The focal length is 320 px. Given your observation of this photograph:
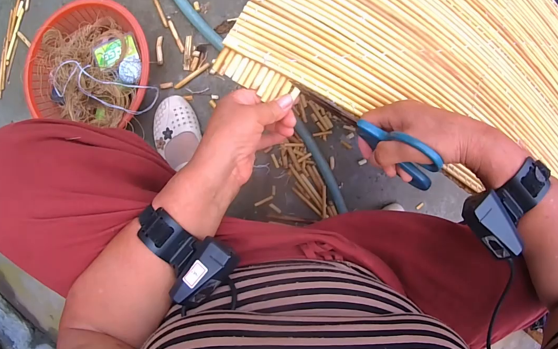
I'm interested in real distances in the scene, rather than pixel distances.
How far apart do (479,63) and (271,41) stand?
0.269m

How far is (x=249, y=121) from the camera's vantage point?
0.965ft

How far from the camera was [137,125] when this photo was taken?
0.521m

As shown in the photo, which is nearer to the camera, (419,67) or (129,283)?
(129,283)

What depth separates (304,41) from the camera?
12.56 inches

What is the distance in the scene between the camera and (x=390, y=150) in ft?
0.920

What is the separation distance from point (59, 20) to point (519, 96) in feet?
2.695

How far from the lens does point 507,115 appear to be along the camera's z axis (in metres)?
0.357

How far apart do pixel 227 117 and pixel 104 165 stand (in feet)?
0.431

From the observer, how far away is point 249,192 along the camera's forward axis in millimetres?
663

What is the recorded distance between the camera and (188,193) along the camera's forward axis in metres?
0.275

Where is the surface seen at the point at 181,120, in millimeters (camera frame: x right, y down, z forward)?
(-179, -99, 570)

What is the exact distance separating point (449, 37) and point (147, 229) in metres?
0.395

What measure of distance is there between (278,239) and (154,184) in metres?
0.149

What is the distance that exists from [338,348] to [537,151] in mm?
424

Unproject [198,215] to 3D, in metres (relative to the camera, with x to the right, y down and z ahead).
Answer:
(-0.073, 0.037, 0.284)

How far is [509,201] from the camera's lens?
0.769ft

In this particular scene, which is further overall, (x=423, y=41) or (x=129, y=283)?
(x=423, y=41)

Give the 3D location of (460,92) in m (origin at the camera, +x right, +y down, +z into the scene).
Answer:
(0.224, -0.100, 0.345)

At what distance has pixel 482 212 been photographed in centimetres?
22.9
